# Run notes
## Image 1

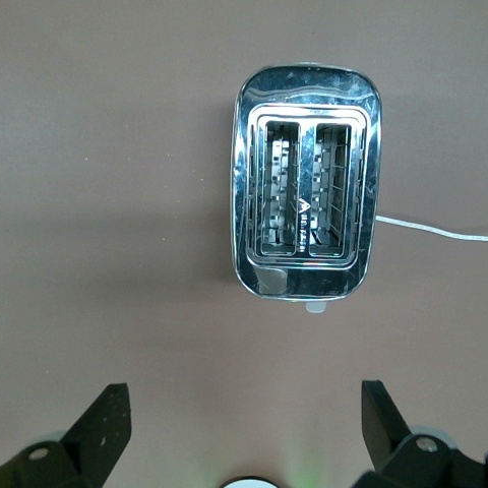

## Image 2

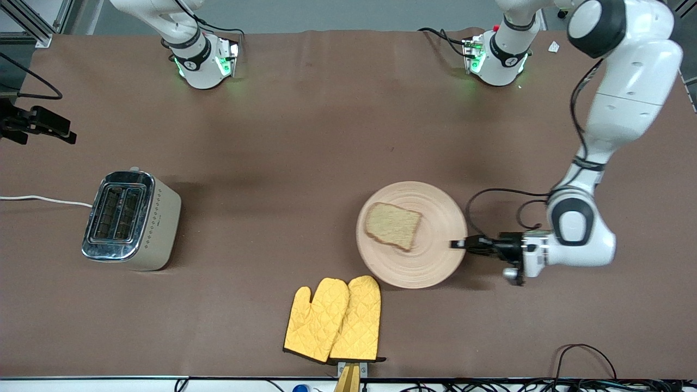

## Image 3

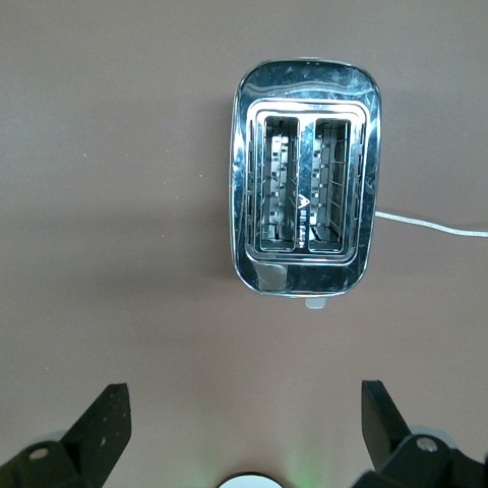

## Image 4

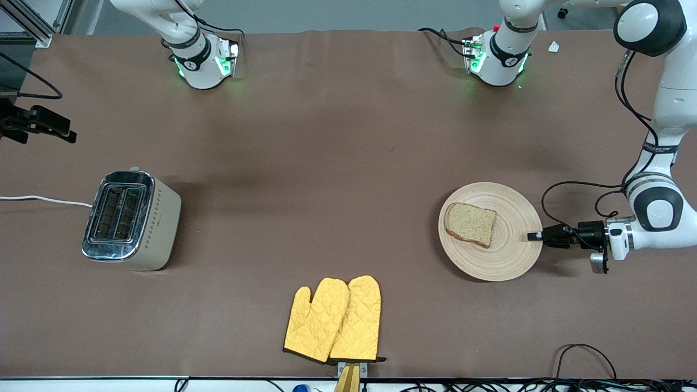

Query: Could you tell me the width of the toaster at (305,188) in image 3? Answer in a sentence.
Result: The toaster at (305,188) in image 3 is roughly 15.4 cm across.
